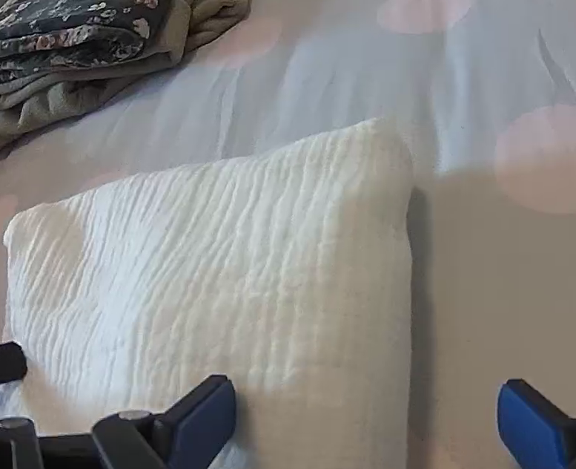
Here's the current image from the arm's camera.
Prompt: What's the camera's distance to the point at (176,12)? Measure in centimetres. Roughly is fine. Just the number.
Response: 46

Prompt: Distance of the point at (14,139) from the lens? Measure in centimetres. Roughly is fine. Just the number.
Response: 55

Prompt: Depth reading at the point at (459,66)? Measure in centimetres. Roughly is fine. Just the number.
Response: 31

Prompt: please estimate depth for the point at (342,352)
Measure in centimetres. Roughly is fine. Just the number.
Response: 17

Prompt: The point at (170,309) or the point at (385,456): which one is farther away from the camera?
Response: point at (170,309)

